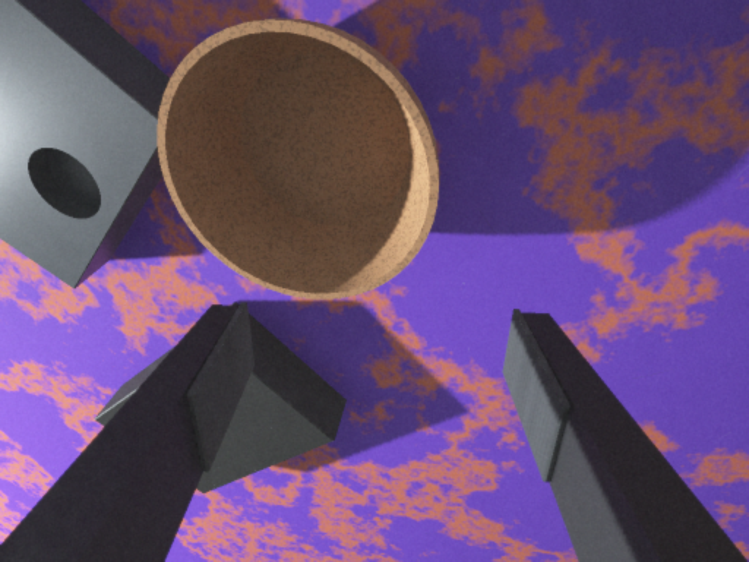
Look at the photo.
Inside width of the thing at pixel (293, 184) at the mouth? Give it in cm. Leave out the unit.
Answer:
10.1
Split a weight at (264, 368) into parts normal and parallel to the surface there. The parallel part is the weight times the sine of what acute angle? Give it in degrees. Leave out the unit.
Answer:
90
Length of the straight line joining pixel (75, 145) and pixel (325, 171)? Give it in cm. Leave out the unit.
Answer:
10.7
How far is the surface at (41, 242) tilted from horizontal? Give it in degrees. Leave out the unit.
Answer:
0
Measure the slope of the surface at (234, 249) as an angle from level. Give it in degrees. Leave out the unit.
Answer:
85
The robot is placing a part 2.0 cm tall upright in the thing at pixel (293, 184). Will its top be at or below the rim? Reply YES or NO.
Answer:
YES
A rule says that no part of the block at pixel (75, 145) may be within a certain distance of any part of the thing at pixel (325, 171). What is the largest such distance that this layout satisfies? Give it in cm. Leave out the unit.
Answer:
0.6
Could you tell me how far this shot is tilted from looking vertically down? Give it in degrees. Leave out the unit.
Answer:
37
